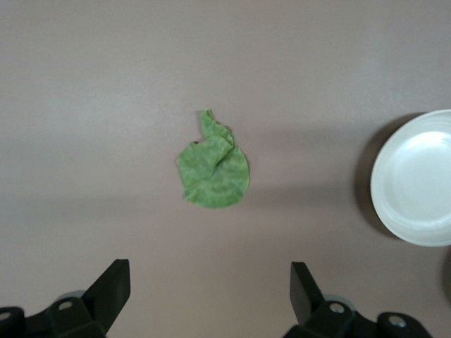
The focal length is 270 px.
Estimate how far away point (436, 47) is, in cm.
37.6
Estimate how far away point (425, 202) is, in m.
0.41
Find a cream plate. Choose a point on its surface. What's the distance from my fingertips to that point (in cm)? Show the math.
Where the fingertips would meet: pixel (210, 275), depth ≈ 16.4 cm
Cream plate: pixel (411, 176), depth ≈ 40.1 cm
Forward = object depth − fingertip depth = 40.1 − 16.4 = 23.7 cm
Right of the fingertips ≈ 28.2 cm
Down from the fingertips ≈ -5.6 cm
Total distance = √(forward² + right² + down²) = √(23.7² + 28.2² + (-5.6)²) = 37.3 cm
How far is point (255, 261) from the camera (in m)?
0.43
